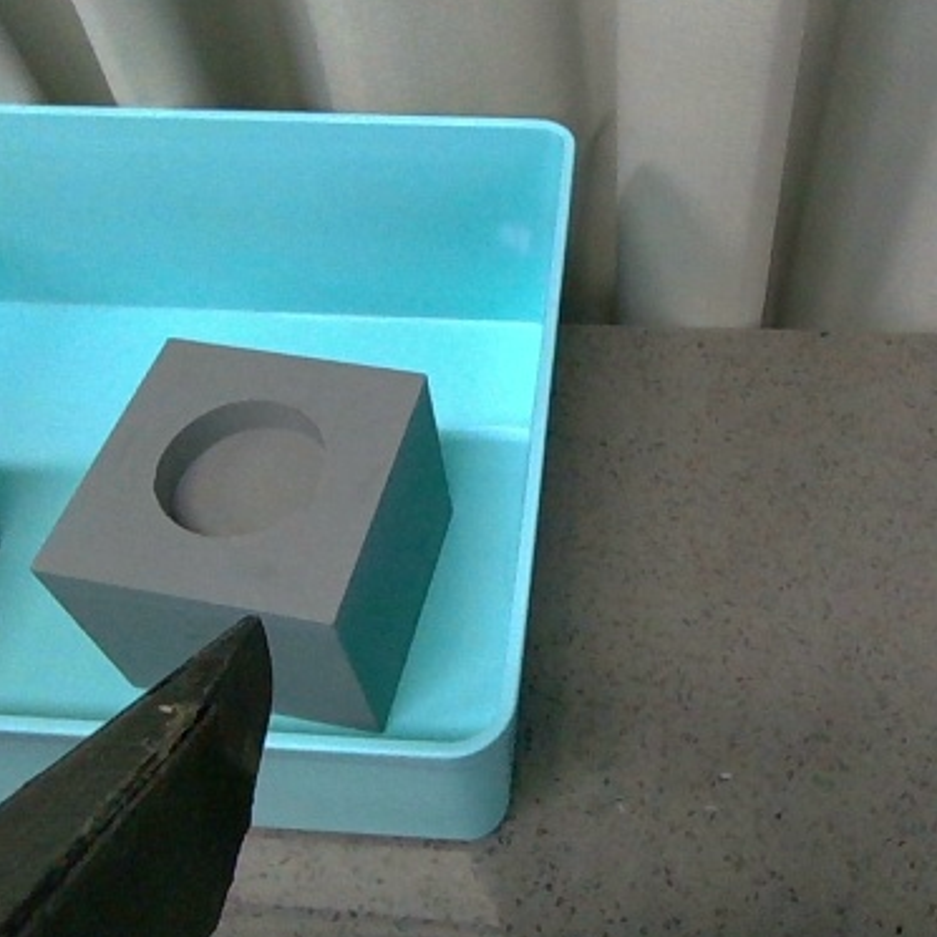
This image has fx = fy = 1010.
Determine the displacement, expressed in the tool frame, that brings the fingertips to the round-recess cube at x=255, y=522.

Left 10.5 centimetres, down 10.5 centimetres, forward 16.5 centimetres

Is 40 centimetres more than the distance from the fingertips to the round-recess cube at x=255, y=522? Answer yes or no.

Yes

